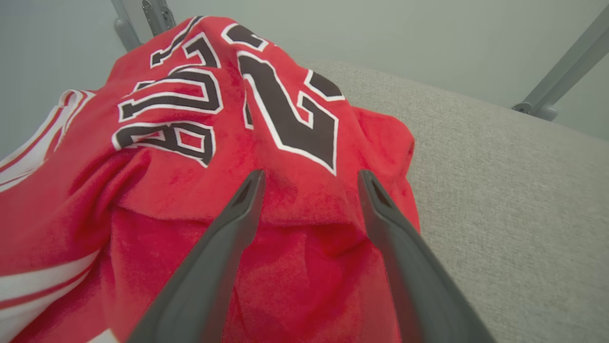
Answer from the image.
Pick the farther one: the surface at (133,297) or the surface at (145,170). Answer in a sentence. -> The surface at (145,170) is more distant.
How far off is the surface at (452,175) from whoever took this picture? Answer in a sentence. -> It's about 18.5 cm away.
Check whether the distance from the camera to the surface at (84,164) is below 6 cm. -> No
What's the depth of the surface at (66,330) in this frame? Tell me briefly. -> Roughly 9.6 cm from the viewpoint.
